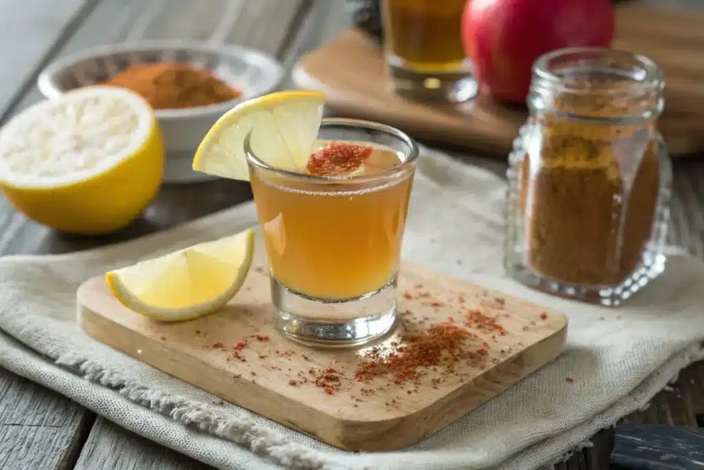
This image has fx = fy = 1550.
Estimate depth: the glass spice jar. (Unit: inches) A rough figure will do.
20 in
Find the distance between the lemon wedge on cutting board at (185, 280) and the camera. (Unit: inches) A rough figure will do.
19 in
Need depth of the wooden plank at (295, 365) from the camera. (Unit: inches) A rough figure will do.
18 in
Give me the range from the camera to the surface at (629, 41). (Unit: inches) A rough figure will do.
29 in
Taking depth into account, what's the distance between the wooden plank at (295, 365) and the lemon wedge on cutting board at (185, 280), in inches? A rough figure will do.
2 in
